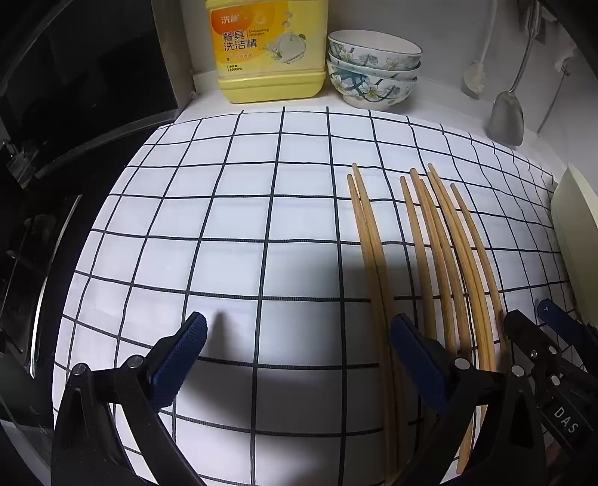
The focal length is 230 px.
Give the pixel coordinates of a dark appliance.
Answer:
[75, 111]

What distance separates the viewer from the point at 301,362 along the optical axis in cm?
11.2

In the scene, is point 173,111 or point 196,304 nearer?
point 196,304

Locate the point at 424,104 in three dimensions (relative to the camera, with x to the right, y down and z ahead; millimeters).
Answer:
(206, -239, 280)

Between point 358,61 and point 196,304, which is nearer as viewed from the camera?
point 196,304

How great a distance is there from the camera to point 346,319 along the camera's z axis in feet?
0.408

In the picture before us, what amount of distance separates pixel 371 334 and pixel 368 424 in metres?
0.053

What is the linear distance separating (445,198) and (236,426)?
8.98 inches

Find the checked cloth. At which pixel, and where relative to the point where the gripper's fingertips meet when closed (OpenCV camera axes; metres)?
(232, 224), offset (-0.047, -0.053, 0.025)

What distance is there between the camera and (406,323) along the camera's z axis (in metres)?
0.094

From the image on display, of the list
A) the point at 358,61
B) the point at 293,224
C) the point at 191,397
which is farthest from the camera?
the point at 358,61

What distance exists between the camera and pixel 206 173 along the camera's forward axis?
0.180m

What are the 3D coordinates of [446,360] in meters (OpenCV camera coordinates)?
(0.055, 0.041, 0.065)

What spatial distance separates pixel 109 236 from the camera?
0.141 metres

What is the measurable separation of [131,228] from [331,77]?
27.7cm

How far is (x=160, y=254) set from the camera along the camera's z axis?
0.142m

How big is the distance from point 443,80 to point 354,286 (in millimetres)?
396

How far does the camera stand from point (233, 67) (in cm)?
20.0

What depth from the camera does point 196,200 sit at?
0.543ft
